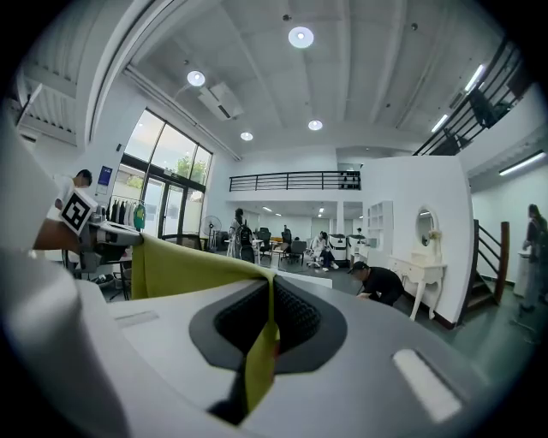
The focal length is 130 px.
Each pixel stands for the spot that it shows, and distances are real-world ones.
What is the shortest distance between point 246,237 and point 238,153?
5531mm

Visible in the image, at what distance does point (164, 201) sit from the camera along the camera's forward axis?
3.748 m

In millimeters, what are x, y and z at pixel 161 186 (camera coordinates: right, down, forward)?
(-3878, -942, 3612)

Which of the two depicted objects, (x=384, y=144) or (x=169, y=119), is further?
(x=384, y=144)

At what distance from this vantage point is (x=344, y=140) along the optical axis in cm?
492.9

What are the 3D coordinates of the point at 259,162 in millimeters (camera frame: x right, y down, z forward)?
(-730, -2514, 6205)

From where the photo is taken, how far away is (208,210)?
5.307 m

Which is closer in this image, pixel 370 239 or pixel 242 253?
pixel 242 253

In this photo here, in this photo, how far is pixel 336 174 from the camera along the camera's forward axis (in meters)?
5.074

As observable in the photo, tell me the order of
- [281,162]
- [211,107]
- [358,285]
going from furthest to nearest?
[281,162], [211,107], [358,285]

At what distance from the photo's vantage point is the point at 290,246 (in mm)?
4019

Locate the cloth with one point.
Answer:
(184, 268)

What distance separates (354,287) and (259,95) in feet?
22.244

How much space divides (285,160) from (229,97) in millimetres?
3486

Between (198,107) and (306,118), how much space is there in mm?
4548

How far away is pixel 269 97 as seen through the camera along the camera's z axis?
4.082 meters

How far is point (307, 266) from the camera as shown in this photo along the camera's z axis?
3.839m

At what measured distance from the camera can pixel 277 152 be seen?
595.1 cm
